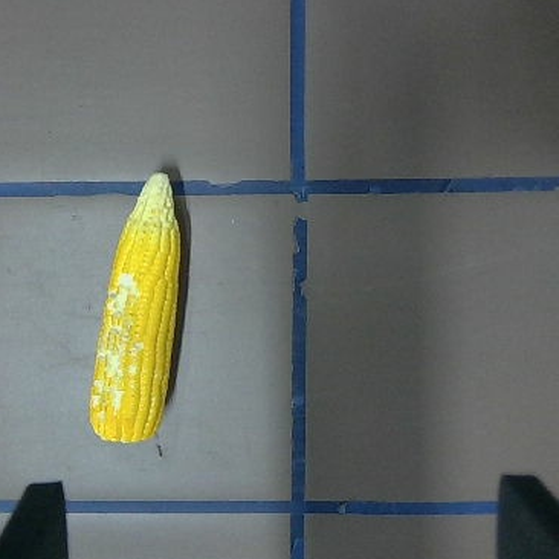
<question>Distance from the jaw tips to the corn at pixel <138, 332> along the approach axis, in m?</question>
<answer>0.302 m.</answer>
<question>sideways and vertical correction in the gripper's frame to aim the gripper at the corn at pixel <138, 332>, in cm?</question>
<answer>6.9 cm left, 3.6 cm down.</answer>
